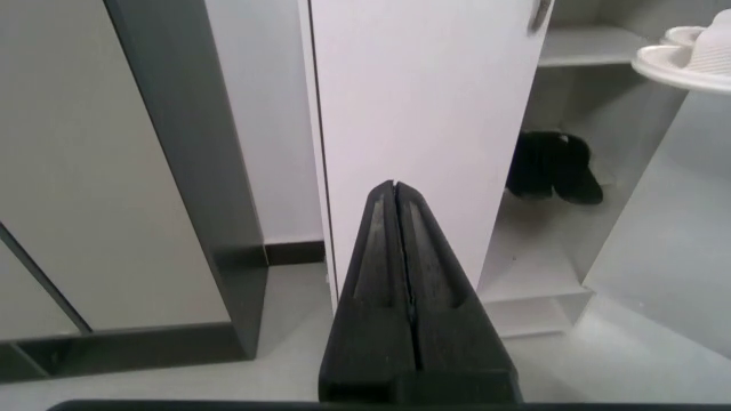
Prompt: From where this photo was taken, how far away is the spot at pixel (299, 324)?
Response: about 0.817 m

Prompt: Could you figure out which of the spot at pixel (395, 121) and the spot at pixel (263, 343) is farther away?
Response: the spot at pixel (263, 343)

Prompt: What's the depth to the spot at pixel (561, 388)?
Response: about 0.719 m

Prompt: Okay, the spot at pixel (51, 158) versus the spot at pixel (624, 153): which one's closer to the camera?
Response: the spot at pixel (51, 158)

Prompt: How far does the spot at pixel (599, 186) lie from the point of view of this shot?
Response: about 0.589 m

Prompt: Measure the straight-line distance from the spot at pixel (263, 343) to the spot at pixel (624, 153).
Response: about 0.744 m

